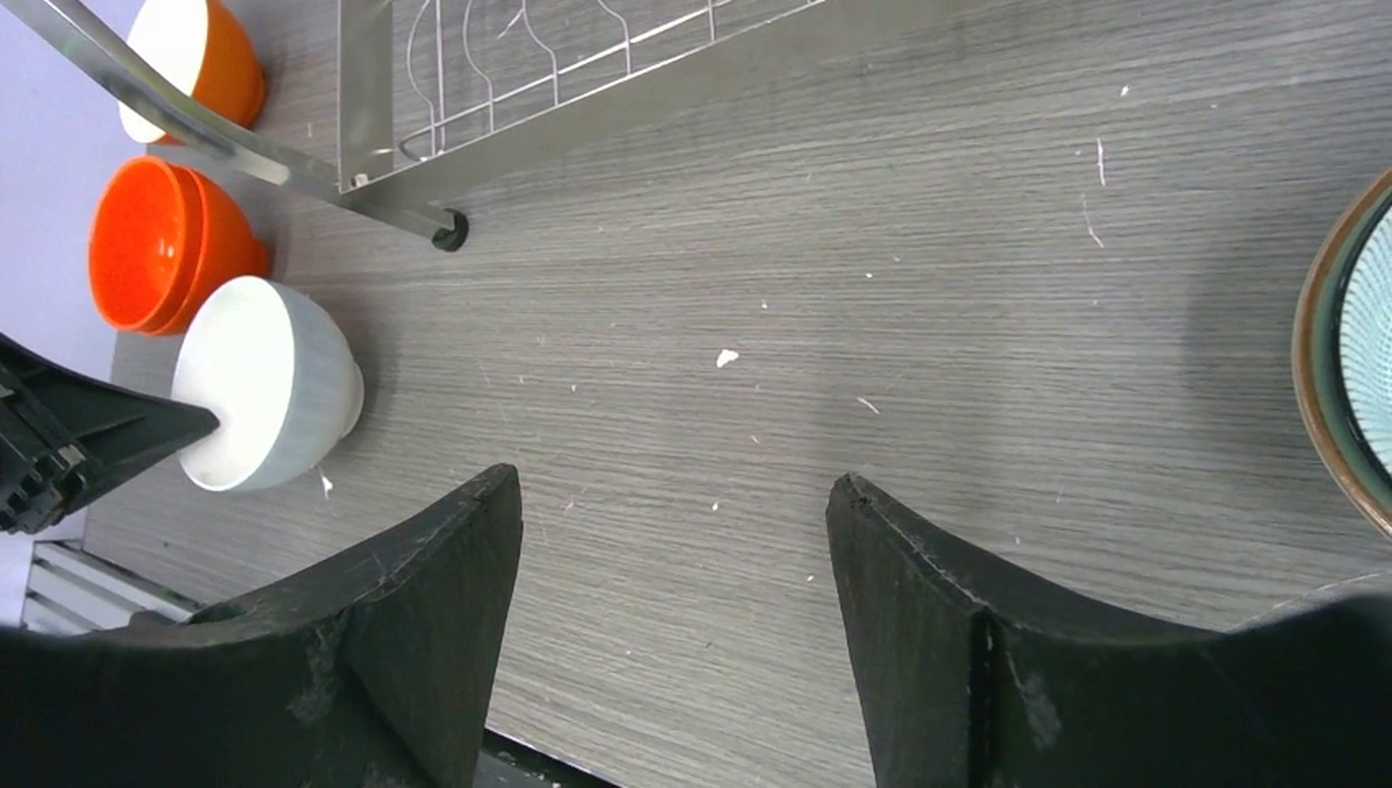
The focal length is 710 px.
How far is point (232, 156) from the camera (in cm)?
29.6
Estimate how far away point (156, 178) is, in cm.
45.1
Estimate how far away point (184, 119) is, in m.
0.273
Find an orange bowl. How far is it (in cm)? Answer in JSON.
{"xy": [146, 229], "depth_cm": 47.3}
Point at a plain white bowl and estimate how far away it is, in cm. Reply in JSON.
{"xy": [268, 370], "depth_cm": 37.1}
